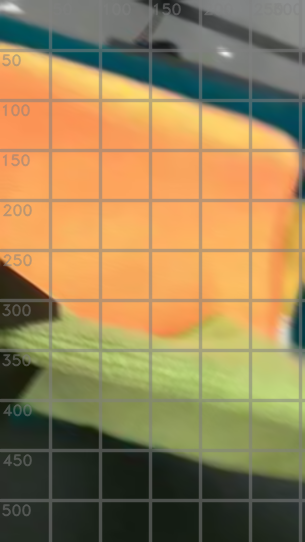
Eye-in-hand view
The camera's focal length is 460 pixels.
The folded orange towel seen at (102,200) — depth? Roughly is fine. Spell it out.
Twenty-three centimetres
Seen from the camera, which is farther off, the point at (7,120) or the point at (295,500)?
The point at (295,500)
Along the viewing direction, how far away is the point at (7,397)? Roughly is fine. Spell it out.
Seven centimetres
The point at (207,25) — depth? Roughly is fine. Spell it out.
One hundred sixty-six centimetres
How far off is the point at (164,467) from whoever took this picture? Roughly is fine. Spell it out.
Twenty-five centimetres
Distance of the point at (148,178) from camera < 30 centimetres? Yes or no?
Yes
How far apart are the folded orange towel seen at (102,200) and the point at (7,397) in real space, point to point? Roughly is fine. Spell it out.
Sixteen centimetres
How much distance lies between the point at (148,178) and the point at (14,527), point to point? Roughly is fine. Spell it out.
Eighteen centimetres
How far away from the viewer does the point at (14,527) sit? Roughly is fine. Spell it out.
Twenty-one centimetres
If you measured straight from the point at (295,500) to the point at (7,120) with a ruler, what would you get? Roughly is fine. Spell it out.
Twenty-six centimetres
